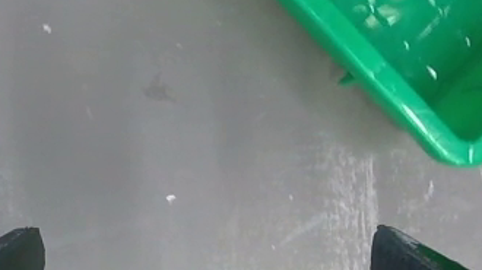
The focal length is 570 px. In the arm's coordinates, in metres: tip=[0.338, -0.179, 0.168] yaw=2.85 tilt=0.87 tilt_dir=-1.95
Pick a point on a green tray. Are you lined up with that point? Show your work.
Green tray: pixel (462, 44)
Going straight down, the gripper lands at: (177, 204)
Gap right in the picture ≈ 0.152 m
Gap up in the picture ≈ 0.083 m
Picture right, in the arm's axes = (cos(yaw), sin(yaw)) = (cos(2.85), sin(2.85)) = (-0.958, 0.287)
Picture up, in the arm's axes = (-sin(yaw), cos(yaw)) = (-0.287, -0.958)
Move = gap right * picture right + gap up * picture up = 0.152 * (-0.958, 0.287) + 0.083 * (-0.287, -0.958) = (-0.169, -0.036) m
Target = tip + move = (0.338, -0.179) + (-0.169, -0.036) = (0.169, -0.215) m
Distance to move = sqrt((-0.169)^2 + (-0.036)^2) = 0.173 m
Lined up (within 0.02 m)? 0.173 >= 0.02, so no
